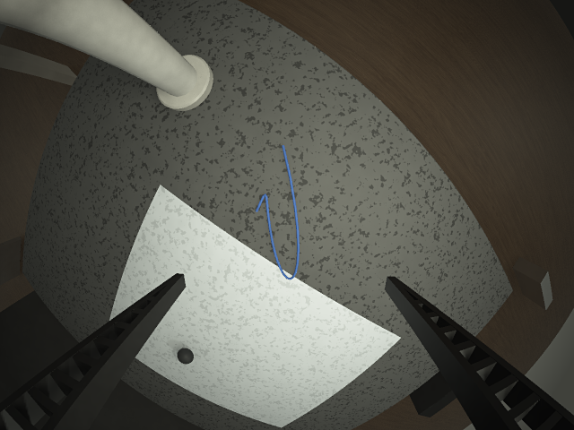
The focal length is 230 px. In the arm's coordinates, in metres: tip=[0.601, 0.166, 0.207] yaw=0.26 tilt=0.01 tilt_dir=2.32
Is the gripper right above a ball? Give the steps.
Ball: pixel (185, 356)
Where the gripper would land: (286, 206)
Error right in the image: about -0.195 m
Error up in the image: about -0.291 m
Image right, in the arm's axes = (cos(yaw), sin(yaw)) = (cos(0.26), sin(0.26)) = (0.966, 0.257)
Image up, in the arm's axes = (-sin(yaw), cos(yaw)) = (-0.257, 0.966)
Move = error right * image right + error up * image up = -0.195 * (0.966, 0.257) + (-0.291) * (-0.257, 0.966) = (-0.114, -0.331) m
Target = tip + move = (0.601, 0.166) + (-0.114, -0.331) = (0.487, -0.165) m
Distance to move = sqrt((-0.114)^2 + (-0.331)^2) = 0.350 m
Lined up (within 0.02 m)? 0.350 >= 0.02, so no
